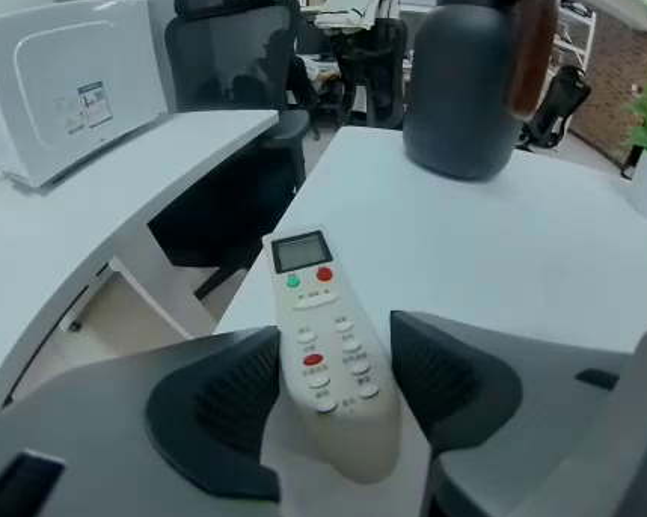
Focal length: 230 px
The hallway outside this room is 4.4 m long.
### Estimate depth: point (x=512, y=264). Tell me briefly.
Approximately 0.138 m.

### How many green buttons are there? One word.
One

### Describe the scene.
This is an office with white desks and dark mesh chairs, seen from behind a gripper holding a remote. A dark jug with a brown handle stands on the desk ahead, and a white boxy appliance sits on the desk to the left. A brick-patterned wall and a bit of green plant are visible on the right.

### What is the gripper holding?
The gripper is holding a white remote control between its dark pads.

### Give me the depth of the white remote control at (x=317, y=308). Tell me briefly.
It's 0.112 m away.

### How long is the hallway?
4.4 m

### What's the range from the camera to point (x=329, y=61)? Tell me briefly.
Maybe 1.771 m.

